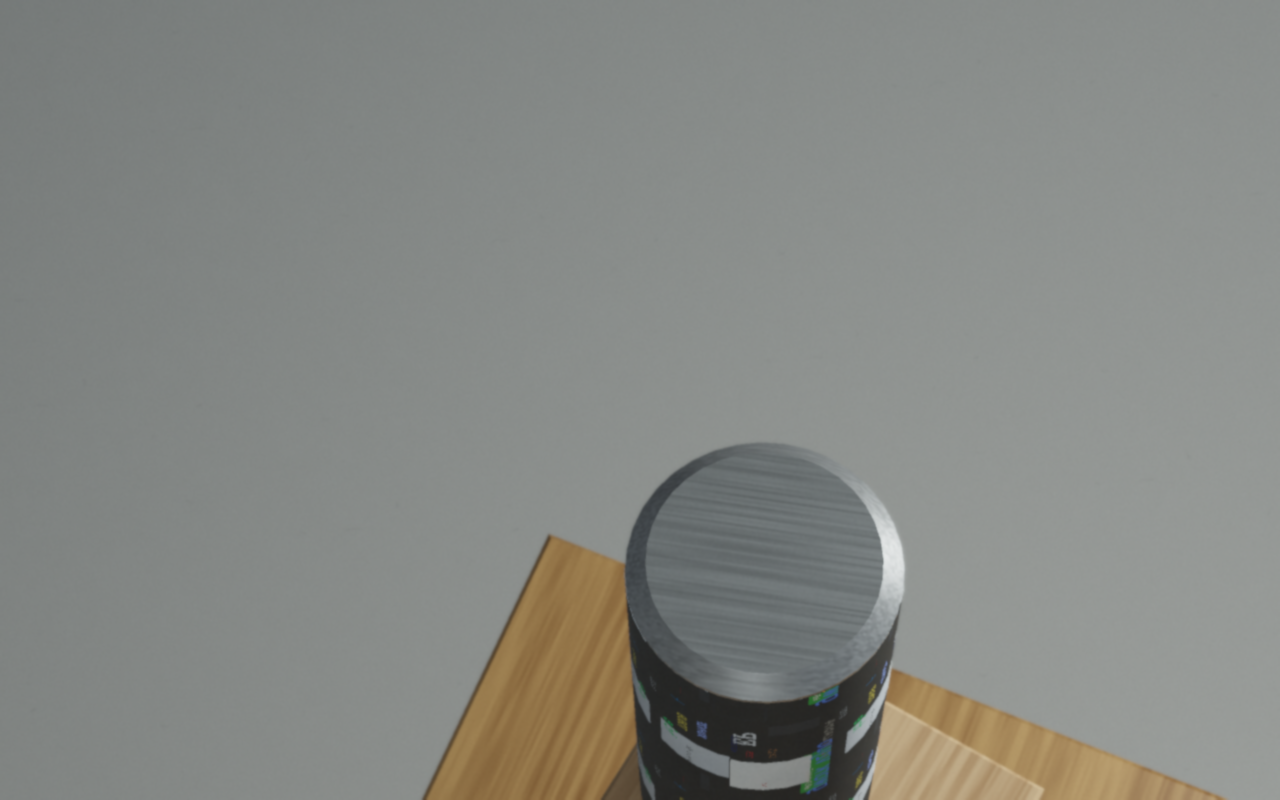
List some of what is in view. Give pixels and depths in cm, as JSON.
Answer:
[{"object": "can", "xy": [761, 627], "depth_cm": 53.4}]

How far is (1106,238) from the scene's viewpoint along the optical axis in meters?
1.72

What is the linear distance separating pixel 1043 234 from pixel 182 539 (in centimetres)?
54.2

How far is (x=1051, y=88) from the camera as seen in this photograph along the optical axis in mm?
1766

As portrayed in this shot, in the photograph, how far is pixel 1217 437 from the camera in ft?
5.46

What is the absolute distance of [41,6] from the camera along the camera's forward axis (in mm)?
1809

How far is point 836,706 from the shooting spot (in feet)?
1.79

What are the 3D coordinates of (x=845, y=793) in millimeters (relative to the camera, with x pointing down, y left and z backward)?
(83, -43, -606)

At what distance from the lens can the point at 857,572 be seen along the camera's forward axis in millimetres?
538

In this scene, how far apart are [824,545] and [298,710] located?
3.597 ft

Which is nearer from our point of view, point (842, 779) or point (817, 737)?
point (817, 737)

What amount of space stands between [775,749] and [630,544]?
0.05m

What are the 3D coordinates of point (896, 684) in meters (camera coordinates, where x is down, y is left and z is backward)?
(0.095, -0.086, -0.956)

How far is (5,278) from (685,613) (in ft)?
4.13

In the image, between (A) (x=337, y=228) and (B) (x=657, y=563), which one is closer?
(B) (x=657, y=563)

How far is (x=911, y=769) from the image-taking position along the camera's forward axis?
661 mm

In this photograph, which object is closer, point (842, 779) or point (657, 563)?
point (657, 563)

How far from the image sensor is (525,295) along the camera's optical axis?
171.3cm
